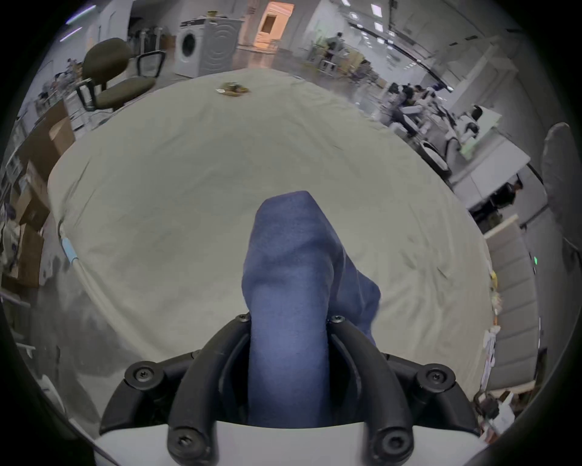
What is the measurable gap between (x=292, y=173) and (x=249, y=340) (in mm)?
258

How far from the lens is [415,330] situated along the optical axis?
209mm

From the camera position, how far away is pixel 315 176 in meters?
0.292

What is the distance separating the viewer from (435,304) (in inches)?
9.51

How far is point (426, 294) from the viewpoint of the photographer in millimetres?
246

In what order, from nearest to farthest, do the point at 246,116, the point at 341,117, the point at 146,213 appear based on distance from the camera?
the point at 146,213 < the point at 246,116 < the point at 341,117

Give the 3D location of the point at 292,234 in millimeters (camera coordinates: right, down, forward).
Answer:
(1, 0, 99)

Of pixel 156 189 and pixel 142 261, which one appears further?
pixel 156 189

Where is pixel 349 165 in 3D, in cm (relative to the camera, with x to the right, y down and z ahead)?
(12.3, -14.5, 33.6)

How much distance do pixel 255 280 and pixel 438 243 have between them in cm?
44.5

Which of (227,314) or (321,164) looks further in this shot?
(321,164)

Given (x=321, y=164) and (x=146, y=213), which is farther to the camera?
(x=321, y=164)

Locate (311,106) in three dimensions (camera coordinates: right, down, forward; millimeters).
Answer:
(63, -394, 441)

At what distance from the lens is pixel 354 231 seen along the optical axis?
26.0 cm

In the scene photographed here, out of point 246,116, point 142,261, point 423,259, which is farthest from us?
point 246,116

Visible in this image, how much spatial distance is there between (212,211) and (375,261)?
9.87 inches

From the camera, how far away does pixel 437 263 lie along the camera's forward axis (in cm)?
29.0

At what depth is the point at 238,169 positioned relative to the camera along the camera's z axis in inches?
10.17

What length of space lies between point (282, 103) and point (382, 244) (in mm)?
457

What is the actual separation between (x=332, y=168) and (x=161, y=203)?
30.4 centimetres

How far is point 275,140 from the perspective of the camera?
1.032 feet

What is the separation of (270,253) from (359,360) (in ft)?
0.235

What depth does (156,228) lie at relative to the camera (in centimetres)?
18.9
